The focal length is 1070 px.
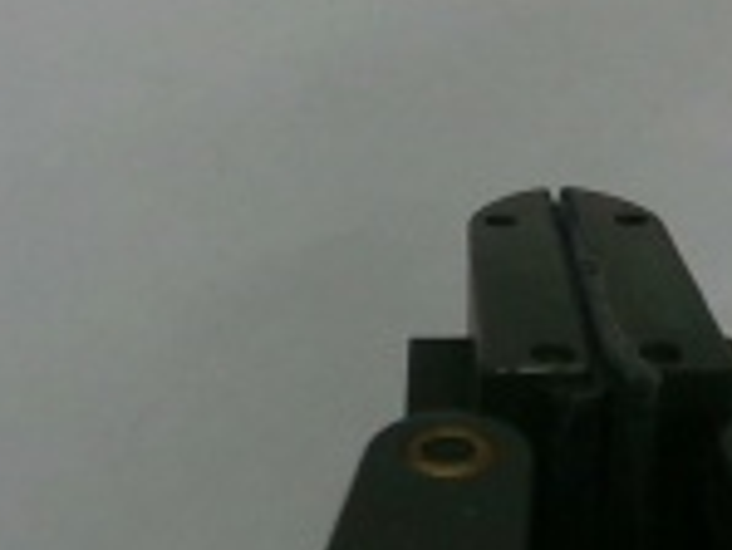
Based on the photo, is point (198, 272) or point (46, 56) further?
point (46, 56)

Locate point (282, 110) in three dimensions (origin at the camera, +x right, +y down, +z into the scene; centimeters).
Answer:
(-1.2, -2.4, 15.8)

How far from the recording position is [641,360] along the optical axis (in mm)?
68

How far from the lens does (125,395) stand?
5.72 inches

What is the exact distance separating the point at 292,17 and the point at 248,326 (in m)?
0.050

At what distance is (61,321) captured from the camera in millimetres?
152

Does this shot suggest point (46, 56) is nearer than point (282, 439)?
No

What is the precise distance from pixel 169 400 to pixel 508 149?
0.185 feet

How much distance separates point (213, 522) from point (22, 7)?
0.092m

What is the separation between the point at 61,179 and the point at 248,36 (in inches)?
1.37

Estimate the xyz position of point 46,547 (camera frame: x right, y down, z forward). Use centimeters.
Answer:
(-3.9, 3.4, 13.9)

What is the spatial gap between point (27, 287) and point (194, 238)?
0.080 ft

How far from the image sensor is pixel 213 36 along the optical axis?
16.6 cm

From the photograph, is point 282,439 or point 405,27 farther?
point 405,27

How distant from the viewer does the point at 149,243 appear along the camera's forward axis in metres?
0.154

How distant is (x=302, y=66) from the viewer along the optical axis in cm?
16.0

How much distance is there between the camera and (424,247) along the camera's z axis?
144 millimetres

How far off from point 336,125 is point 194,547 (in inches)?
2.39

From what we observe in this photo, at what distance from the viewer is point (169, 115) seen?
16.2cm

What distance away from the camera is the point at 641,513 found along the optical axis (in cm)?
6.8

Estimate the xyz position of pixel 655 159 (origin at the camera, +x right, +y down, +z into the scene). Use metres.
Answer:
(0.040, -0.016, 0.142)
